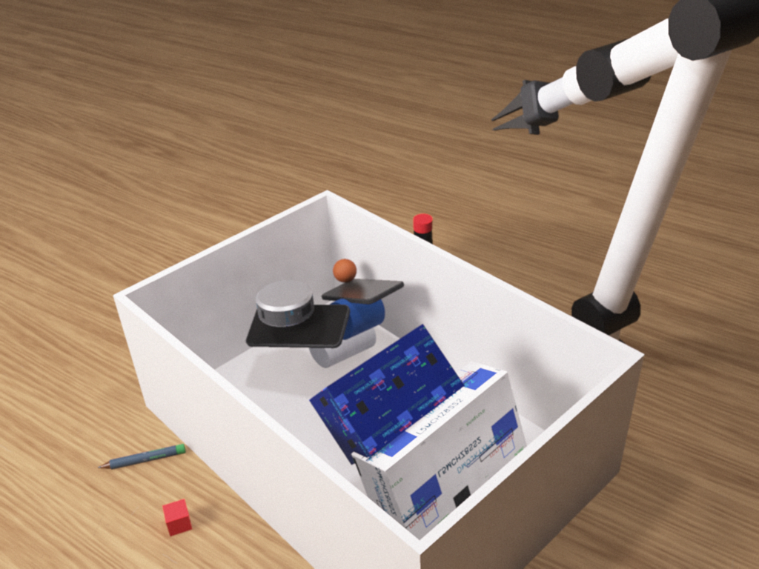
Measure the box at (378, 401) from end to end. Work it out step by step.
Real size ≈ 17.4 cm
Edges: (331, 433), (445, 357)
Apparent size = sqrt((445 - 331)^2 + (433 - 357)^2) = 137 px
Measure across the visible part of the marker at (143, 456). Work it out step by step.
Real size ≈ 12.5 cm
Edges: (98, 467), (184, 448)
Apparent size = sqrt((184 - 98)^2 + (467 - 448)^2) = 88 px
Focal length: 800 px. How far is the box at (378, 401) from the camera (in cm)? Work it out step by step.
Depth = focal length * real size / apparent size = 800 * 17.4 / 137 = 101.6 cm
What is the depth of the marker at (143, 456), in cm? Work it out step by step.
Depth = focal length * real size / apparent size = 800 * 12.5 / 88 = 113.6 cm
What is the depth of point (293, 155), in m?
1.92
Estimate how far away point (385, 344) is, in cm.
134.8
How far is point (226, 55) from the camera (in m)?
2.48
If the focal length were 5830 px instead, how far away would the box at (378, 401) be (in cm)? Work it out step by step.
Depth = focal length * real size / apparent size = 5830 * 17.4 / 137 = 740.5 cm
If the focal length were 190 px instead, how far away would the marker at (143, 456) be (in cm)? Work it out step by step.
Depth = focal length * real size / apparent size = 190 * 12.5 / 88 = 27.0 cm
